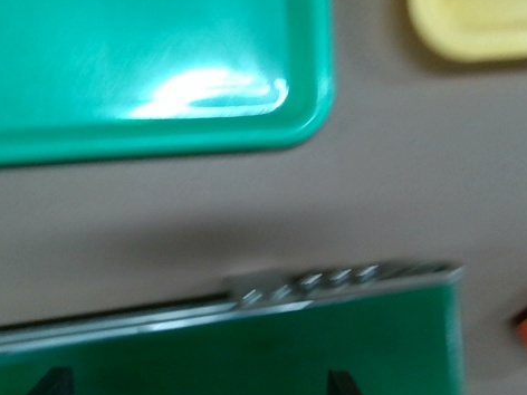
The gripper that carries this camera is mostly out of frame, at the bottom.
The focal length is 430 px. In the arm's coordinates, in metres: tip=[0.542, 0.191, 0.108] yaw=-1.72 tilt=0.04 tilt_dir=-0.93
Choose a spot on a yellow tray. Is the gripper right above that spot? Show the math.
Yellow tray: pixel (479, 7)
Spot straight below the gripper: (207, 338)
Offset right in the picture ≈ 0.168 m
Offset up in the picture ≈ 0.179 m
Picture right, in the arm's axes = (cos(yaw), sin(yaw)) = (cos(-1.72), sin(-1.72)) = (-0.149, -0.989)
Picture up, in the arm's axes = (-sin(yaw), cos(yaw)) = (0.989, -0.149)
Move = offset right × picture right + offset up × picture up = 0.168 × (-0.149, -0.989) + 0.179 × (0.989, -0.149) = (0.152, -0.193) m
New position = tip + move = (0.542, 0.191) + (0.152, -0.193) = (0.694, -0.002) m
Length of the move = √(0.152² + (-0.193)²) = 0.246 m
Lined up (within 0.02 m)? 0.246 ≥ 0.02, so no
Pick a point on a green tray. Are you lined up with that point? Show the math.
Green tray: pixel (15, 59)
Spot straight below the gripper: (207, 338)
Offset right in the picture ≈ -0.113 m
Offset up in the picture ≈ 0.150 m
Picture right, in the arm's axes = (cos(yaw), sin(yaw)) = (cos(-1.72), sin(-1.72)) = (-0.149, -0.989)
Picture up, in the arm's axes = (-sin(yaw), cos(yaw)) = (0.989, -0.149)
Move = offset right × picture right + offset up × picture up = -0.113 × (-0.149, -0.989) + 0.150 × (0.989, -0.149) = (0.165, 0.089) m
New position = tip + move = (0.542, 0.191) + (0.165, 0.089) = (0.707, 0.280) m
Length of the move = √(0.165² + 0.089²) = 0.187 m
Lined up (within 0.02 m)? 0.187 ≥ 0.02, so no
